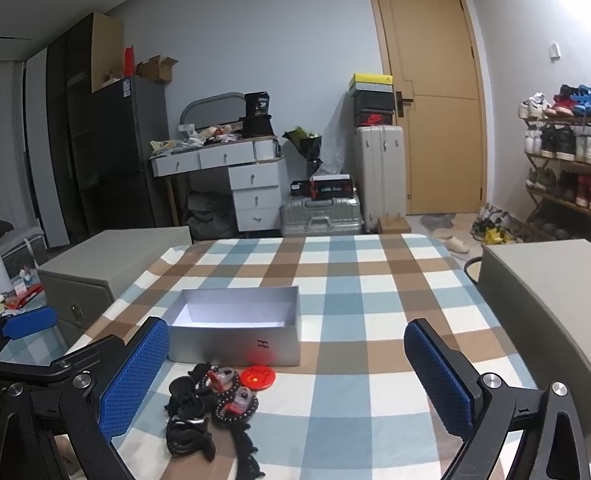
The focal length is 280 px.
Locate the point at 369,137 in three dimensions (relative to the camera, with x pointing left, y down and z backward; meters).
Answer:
(-0.454, -0.624, -1.587)

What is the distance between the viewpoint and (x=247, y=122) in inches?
69.12

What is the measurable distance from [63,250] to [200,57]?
2.414m

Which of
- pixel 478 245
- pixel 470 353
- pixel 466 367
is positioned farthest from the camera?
pixel 478 245

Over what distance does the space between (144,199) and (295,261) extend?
1782 mm

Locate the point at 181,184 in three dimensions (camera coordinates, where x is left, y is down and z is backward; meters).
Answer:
(0.954, -0.463, -2.190)

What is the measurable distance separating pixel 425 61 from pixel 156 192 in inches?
94.88

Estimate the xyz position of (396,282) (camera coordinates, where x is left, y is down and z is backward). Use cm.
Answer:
(-18.3, 7.7, -48.5)

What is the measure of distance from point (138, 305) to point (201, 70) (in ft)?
7.288

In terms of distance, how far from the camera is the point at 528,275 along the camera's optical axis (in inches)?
13.40

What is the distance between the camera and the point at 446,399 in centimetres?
6.9

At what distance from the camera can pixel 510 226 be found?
60.07 inches

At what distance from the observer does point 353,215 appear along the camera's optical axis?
61.79 inches

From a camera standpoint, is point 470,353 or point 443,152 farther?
point 443,152

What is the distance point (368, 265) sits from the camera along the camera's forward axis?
0.568 metres

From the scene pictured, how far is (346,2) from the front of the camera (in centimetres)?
164.7

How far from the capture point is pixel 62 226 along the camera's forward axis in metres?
2.205

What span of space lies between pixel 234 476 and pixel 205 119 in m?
2.332

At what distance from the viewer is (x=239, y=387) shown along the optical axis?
29.0 centimetres

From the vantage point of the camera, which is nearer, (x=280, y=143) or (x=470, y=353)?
(x=470, y=353)

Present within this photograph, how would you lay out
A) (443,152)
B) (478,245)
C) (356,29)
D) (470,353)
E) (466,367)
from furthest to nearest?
1. (443,152)
2. (356,29)
3. (478,245)
4. (470,353)
5. (466,367)

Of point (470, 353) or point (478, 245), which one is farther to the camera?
point (478, 245)

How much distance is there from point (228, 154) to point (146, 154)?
0.721 meters
